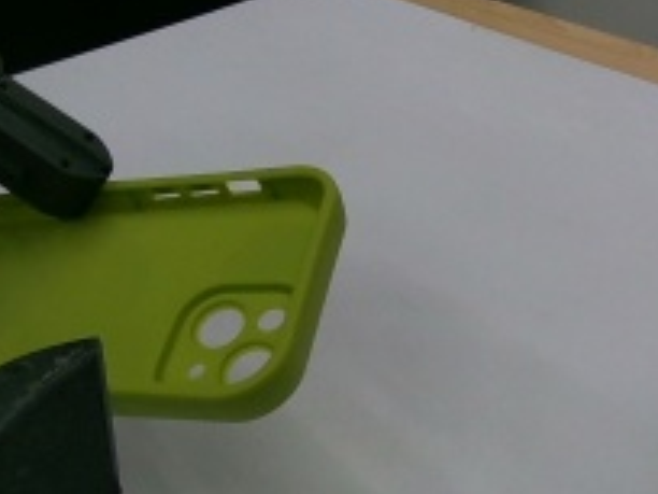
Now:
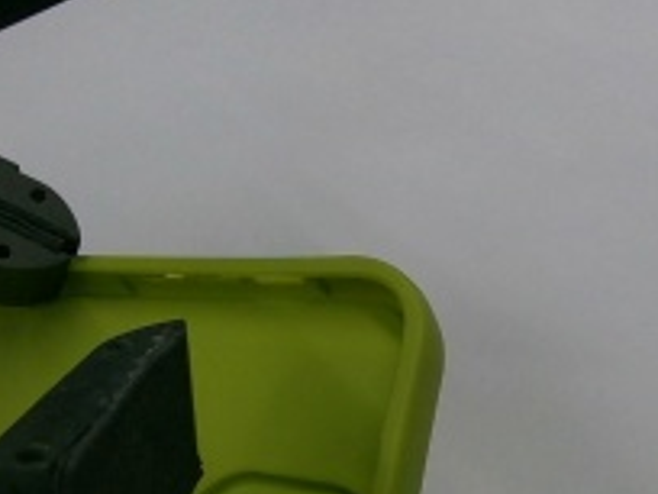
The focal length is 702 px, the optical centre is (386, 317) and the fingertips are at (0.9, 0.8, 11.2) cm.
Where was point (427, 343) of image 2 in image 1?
[334, 209]
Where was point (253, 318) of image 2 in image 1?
[225, 212]
